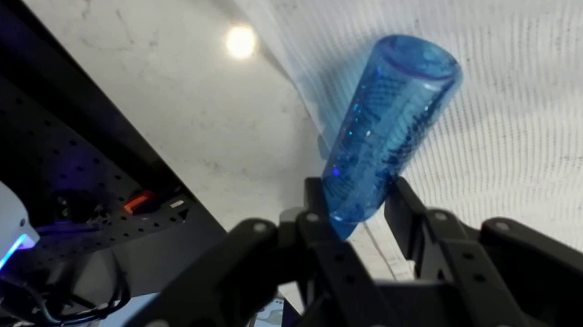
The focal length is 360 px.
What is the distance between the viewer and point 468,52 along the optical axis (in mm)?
135

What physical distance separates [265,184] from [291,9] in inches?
3.85

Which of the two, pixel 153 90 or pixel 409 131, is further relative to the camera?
pixel 153 90

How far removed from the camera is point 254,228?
4.61 inches

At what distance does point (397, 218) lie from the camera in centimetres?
15.1

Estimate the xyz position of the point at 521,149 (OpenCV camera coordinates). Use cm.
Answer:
(10.6, -0.7, 16.7)

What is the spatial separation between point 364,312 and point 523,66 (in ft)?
0.389

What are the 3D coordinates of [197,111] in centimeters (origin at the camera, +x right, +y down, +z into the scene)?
(-4.4, -2.4, 16.4)

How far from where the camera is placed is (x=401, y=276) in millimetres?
261

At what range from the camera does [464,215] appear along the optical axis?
20.4cm

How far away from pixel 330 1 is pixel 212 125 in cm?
7.8

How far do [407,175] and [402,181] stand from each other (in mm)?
29

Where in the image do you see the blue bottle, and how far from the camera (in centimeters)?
[388,121], 13.0 centimeters

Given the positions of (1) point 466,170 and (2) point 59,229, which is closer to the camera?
(1) point 466,170

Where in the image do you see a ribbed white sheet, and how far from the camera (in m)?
[515, 145], 0.166 m

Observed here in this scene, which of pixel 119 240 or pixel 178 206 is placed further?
pixel 119 240

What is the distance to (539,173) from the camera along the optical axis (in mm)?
177

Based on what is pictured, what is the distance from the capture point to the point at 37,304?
0.430m

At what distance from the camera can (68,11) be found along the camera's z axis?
0.134 metres
